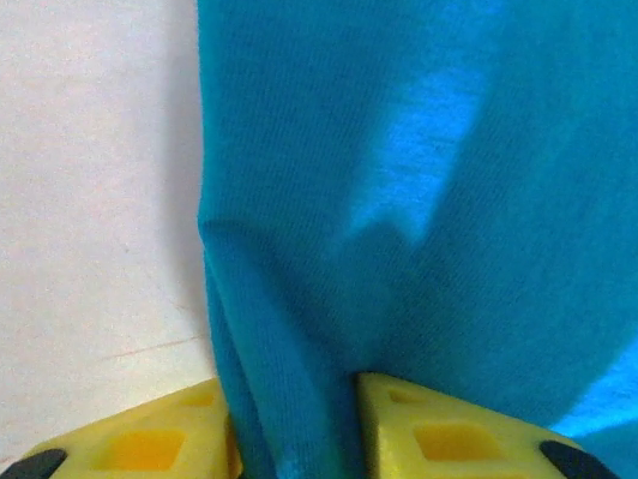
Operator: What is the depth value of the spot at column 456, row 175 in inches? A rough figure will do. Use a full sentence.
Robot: The depth of the spot at column 456, row 175 is 3 in.
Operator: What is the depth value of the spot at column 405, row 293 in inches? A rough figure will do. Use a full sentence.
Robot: The spot at column 405, row 293 has a depth from the camera of 3 in.
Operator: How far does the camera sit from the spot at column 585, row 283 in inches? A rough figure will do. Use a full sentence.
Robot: The distance between the lens and the spot at column 585, row 283 is 4 in.
